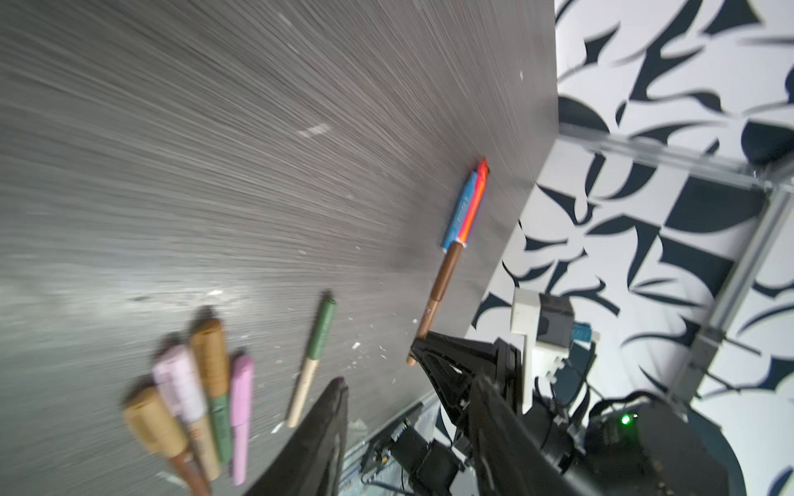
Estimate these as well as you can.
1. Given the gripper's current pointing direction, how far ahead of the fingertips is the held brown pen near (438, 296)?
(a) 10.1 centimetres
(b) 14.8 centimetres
b
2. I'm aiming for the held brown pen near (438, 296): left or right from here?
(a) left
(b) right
b
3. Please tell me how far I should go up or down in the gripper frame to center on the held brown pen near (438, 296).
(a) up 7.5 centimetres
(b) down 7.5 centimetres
b
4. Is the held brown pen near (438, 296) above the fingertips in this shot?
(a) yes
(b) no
a
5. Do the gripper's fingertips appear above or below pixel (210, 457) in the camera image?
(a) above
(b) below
a
